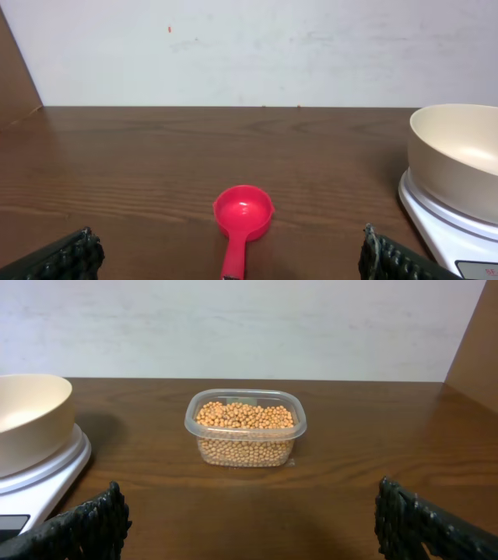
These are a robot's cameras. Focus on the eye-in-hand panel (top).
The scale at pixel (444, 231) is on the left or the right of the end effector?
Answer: right
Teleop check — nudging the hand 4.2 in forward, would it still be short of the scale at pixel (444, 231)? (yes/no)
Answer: yes
